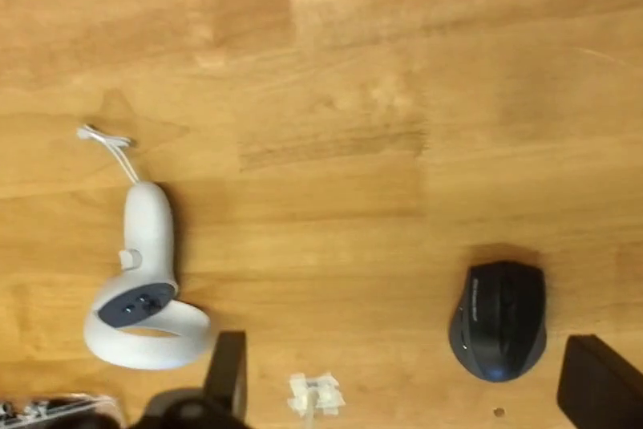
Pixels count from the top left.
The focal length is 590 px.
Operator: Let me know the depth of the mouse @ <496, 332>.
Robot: Around 43.2 cm
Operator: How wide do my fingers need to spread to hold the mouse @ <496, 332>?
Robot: Around 6.6 cm
